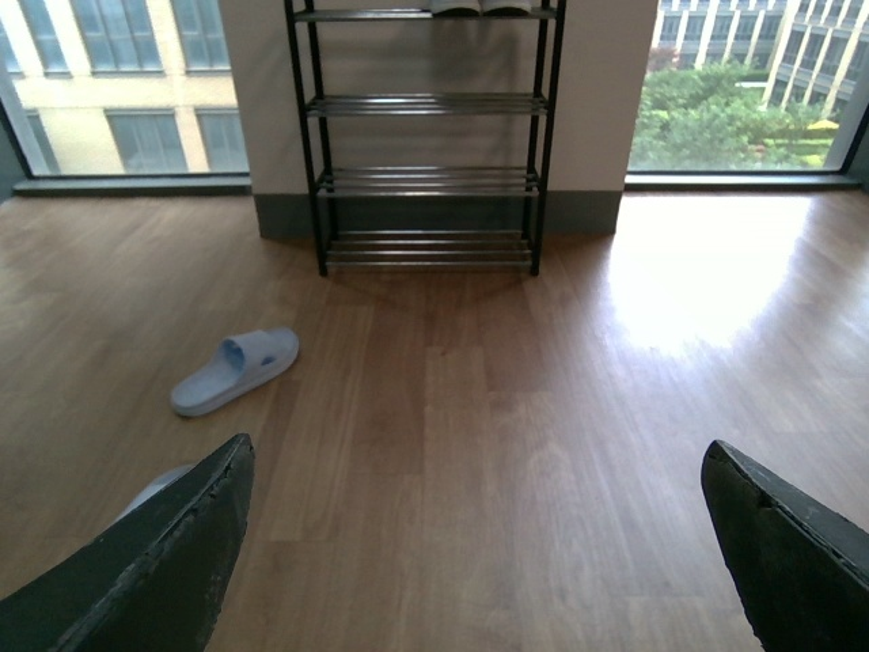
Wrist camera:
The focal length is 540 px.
Which side edge of the frame is the slide sandal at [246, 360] farthest from: left or right?
Right
Which image half, right or left, should the arm drop a lid in so it shares a side with the slide sandal?
Left
